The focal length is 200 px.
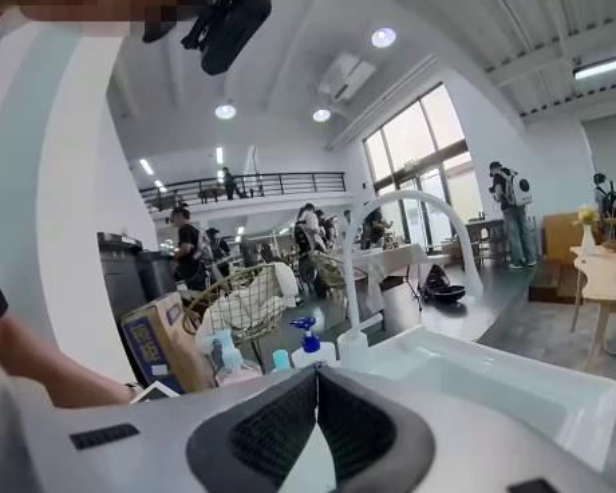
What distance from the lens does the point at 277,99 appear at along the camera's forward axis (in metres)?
5.31

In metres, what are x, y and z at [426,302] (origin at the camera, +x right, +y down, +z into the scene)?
(1.256, 0.574, 1.885)

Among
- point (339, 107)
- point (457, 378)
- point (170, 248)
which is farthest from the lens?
point (339, 107)

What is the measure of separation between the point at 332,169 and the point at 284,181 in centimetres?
181.1

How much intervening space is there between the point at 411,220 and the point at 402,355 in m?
5.66

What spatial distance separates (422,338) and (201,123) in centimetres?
691.9

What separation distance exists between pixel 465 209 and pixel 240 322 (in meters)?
5.10

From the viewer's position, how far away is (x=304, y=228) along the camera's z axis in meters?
2.93

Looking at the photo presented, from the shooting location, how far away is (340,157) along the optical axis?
6950 mm

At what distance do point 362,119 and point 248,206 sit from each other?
4209mm

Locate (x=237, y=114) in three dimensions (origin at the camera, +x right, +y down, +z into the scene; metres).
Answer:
(-2.111, -3.958, 5.443)

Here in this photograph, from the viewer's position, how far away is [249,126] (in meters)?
5.68

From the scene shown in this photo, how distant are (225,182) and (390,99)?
16.879 ft

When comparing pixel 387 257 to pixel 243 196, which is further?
pixel 243 196

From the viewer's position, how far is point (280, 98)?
208.07 inches

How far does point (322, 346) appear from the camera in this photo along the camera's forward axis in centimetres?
31.1

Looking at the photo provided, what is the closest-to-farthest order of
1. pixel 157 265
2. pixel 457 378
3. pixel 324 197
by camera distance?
pixel 457 378 → pixel 157 265 → pixel 324 197

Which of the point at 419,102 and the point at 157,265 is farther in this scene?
the point at 419,102

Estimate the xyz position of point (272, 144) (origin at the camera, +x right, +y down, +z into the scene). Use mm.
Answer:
(-1121, -3211, 6039)

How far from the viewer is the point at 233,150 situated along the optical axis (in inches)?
231.09

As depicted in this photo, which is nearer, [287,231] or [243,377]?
[243,377]

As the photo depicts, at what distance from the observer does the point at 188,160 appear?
5457 mm

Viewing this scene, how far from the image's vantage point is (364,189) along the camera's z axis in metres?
6.30
